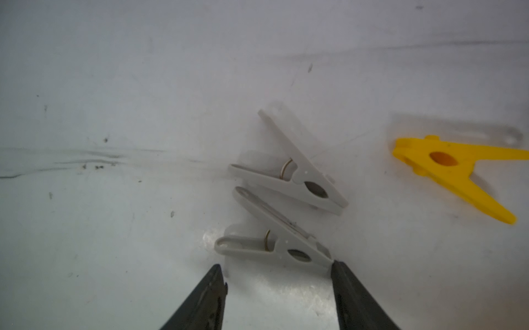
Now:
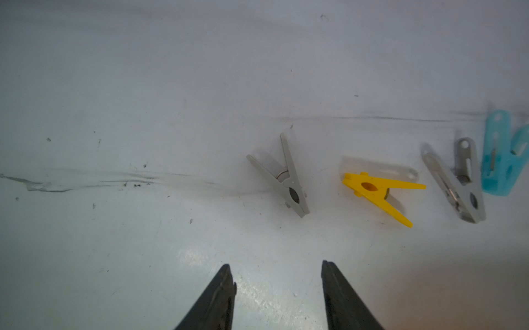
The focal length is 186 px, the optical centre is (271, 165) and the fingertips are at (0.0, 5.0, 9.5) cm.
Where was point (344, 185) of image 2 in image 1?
[395, 158]
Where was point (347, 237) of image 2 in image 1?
[398, 237]
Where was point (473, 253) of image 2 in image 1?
out of view
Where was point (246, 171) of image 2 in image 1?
[244, 141]
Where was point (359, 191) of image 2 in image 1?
[424, 166]
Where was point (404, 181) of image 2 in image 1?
[504, 148]
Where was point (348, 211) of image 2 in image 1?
[401, 198]
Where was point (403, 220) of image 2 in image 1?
[498, 212]
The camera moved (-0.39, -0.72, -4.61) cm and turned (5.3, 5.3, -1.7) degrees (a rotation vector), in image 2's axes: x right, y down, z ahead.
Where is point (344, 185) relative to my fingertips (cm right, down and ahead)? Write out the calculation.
Match in image 1: (395, 158)
Lens distortion: small
With the camera's turn undone = (395, 158) rotated by (-5.3, -5.3, 1.7) degrees = (372, 178)
Shift in x = 372 - 344 = 28 px
Pixels from centre = 372 - 271 = 101 px
Depth = (focal length * move right - pixels from centre * move ahead) / shift = (186 * (-0.39) - 101 * (-4.61)) / 28 = (-72.54 - (-465.61)) / 28 = 393.07 / 28 = 14.0 cm
Right of the camera = (x - centre x) * depth / focal length = (344 - 271) * 14.0 / 186 = 5.5 cm
Down from the camera = (y - centre y) * depth / focal length = (185 - 165) * 14.0 / 186 = 1.5 cm
Offset = (right, down, depth) - fingertips = (5.5, 1.5, 14.0) - (0.0, 5.0, 9.5) = (5.5, -3.5, 4.5) cm
If I closed now, would that point be between the fingertips? no
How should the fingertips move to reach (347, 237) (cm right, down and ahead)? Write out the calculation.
Match in image 1: (398, 237)
Lens distortion: small
With the camera's turn undone = (398, 237) rotated by (-5.3, -5.3, 1.7) degrees = (376, 256)
Shift in x = 376 - 347 = 29 px
Pixels from centre = 376 - 271 = 105 px
Depth = (focal length * move right - pixels from centre * move ahead) / shift = (186 * (-0.39) - 105 * (-4.61)) / 29 = (-72.54 - (-484.05)) / 29 = 411.51 / 29 = 14.2 cm
Right of the camera: about 5.8 cm
Down from the camera: about 5.2 cm
Offset = (right, down, depth) - fingertips = (5.8, 5.2, 14.2) - (0.0, 5.0, 9.5) = (5.8, 0.2, 4.7) cm
If I closed now, would that point be between the fingertips? no
